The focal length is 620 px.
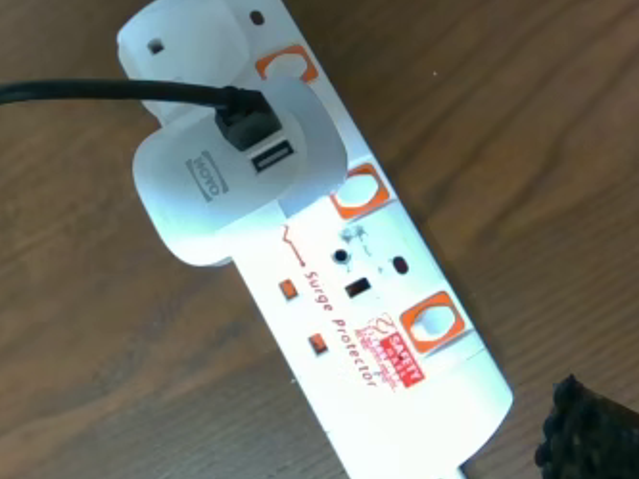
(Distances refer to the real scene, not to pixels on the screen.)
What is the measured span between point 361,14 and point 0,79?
0.533 ft

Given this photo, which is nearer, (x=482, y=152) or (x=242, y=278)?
(x=242, y=278)

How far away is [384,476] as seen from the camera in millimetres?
226

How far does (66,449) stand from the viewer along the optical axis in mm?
247

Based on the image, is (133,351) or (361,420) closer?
(361,420)

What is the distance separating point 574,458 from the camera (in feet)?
0.290

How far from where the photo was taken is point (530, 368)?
0.839 feet

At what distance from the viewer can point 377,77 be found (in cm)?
26.5

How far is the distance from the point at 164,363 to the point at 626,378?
178mm

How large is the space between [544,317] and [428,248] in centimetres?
5.0

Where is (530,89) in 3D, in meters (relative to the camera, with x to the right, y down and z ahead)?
(0.083, -0.060, 0.267)

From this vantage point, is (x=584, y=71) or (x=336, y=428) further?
(x=584, y=71)

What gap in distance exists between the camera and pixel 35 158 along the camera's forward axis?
0.259 meters

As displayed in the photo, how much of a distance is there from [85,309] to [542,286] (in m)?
0.184

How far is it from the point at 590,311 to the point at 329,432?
0.112 meters

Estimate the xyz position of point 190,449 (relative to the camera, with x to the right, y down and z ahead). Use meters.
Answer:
(-0.053, 0.086, 0.249)

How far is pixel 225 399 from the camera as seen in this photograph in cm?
25.1

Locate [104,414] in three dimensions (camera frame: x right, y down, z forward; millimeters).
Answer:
(-89, 74, 249)

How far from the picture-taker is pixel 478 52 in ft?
0.879

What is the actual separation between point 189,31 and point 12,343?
0.151m

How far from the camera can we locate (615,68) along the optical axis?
0.269 meters
